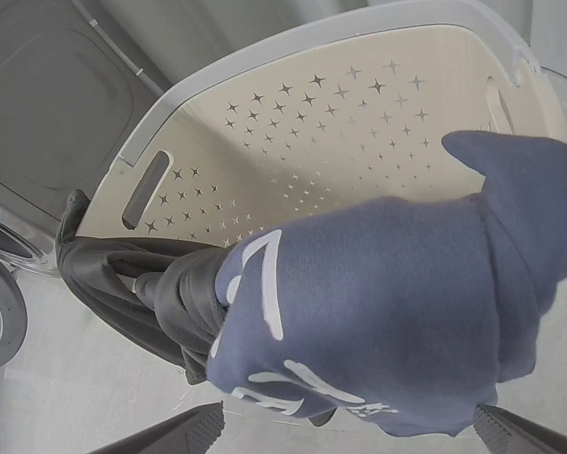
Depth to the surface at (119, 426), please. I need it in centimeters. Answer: 57.8
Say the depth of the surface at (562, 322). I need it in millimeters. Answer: 240
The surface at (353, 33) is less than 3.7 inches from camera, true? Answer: no
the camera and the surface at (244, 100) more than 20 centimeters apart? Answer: yes
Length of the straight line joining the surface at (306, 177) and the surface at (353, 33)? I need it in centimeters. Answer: 22.9
